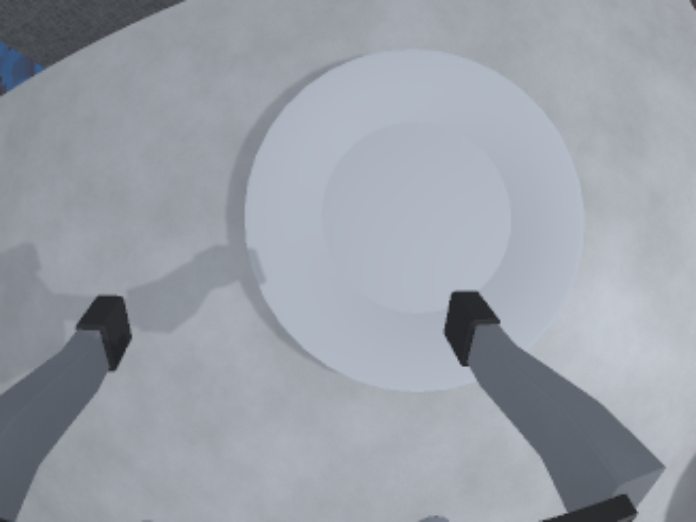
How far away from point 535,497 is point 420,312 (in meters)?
0.151

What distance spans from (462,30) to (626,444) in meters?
0.263

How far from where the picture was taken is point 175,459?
0.256 m

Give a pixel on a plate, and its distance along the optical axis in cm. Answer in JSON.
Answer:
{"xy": [411, 214], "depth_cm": 24.8}

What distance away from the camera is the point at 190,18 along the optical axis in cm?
26.7

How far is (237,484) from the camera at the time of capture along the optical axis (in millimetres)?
253

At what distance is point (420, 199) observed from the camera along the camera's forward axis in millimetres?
248

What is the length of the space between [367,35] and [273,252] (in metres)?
0.154

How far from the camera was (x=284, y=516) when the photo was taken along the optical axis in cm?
25.0

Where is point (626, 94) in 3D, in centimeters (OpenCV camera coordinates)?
(19.7, -11.1, 24.5)

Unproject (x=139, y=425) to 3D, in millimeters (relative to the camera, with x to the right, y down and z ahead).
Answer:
(-140, 115, 259)

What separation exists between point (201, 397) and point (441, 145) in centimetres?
21.5

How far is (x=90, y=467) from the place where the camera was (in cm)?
26.0

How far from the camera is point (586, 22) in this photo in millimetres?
248

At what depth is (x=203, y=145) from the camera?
262 millimetres
